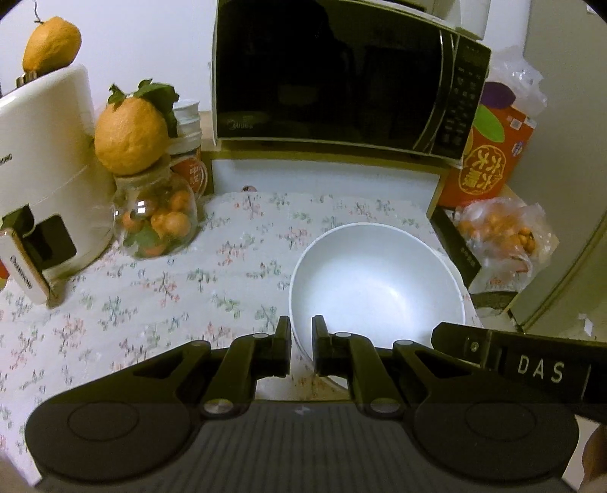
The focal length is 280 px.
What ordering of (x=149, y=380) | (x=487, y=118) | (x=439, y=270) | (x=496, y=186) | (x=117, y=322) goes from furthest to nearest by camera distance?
(x=496, y=186) → (x=487, y=118) → (x=117, y=322) → (x=439, y=270) → (x=149, y=380)

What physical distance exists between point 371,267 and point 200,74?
1.982ft

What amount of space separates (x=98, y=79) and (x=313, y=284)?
2.432ft

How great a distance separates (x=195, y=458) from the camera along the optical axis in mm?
41

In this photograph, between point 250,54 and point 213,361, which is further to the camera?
point 250,54

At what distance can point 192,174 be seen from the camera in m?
0.40

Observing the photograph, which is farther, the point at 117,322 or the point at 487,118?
the point at 487,118

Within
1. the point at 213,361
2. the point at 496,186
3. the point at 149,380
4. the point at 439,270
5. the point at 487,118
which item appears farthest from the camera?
the point at 496,186

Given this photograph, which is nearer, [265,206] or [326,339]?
[326,339]

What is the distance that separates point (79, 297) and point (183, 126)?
10.72 inches

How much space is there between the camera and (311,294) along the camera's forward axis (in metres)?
0.17

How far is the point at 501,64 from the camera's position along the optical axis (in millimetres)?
362

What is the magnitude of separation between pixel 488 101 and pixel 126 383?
1.911 feet

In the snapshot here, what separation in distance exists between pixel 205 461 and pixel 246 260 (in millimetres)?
326

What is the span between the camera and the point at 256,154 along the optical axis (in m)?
0.45

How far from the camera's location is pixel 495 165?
569 millimetres

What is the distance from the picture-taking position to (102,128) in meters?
0.23

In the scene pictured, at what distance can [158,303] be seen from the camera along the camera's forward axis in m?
0.29

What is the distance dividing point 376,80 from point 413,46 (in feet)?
0.26

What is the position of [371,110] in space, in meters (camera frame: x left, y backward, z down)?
(-0.103, -0.358, -0.213)

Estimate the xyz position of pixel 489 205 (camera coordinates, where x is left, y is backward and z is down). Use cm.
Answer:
(-47.9, -59.2, -13.2)

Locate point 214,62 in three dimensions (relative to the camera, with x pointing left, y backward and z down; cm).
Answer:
(11.4, -29.6, -25.9)

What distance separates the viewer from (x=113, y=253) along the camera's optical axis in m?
0.34
